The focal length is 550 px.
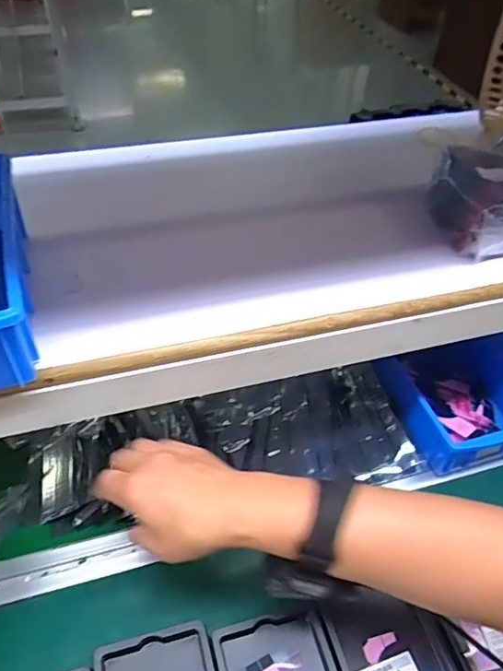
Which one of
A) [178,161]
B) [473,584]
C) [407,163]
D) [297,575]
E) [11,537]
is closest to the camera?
[473,584]

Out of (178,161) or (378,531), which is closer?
(378,531)

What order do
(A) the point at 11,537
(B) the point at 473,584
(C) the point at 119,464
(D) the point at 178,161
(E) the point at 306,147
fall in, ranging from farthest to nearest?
(E) the point at 306,147 → (D) the point at 178,161 → (A) the point at 11,537 → (C) the point at 119,464 → (B) the point at 473,584

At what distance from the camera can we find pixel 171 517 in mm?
374

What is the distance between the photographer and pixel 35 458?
568 millimetres

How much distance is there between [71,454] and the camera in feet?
1.832

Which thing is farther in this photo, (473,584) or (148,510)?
(148,510)

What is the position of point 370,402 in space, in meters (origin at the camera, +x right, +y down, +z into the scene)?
(0.131, 0.075, 0.597)

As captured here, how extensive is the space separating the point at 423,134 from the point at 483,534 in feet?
1.530

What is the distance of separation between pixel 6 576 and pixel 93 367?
26.1 centimetres

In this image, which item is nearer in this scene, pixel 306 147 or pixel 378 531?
pixel 378 531

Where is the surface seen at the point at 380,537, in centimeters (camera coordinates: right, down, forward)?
(8.5, 13.3, 34.8)

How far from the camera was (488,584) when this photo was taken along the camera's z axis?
1.080 ft

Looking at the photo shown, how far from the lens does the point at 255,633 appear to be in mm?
459

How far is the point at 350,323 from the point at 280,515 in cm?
15.4

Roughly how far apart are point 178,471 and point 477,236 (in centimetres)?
30.0

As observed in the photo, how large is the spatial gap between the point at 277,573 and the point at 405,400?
280 mm

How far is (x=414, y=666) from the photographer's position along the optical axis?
42.8 centimetres

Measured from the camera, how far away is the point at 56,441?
57.2 centimetres

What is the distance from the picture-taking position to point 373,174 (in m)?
0.733

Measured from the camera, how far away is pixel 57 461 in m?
0.560

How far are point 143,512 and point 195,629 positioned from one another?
0.137 meters

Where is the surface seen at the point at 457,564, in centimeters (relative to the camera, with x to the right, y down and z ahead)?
(13.3, 14.8, 33.8)
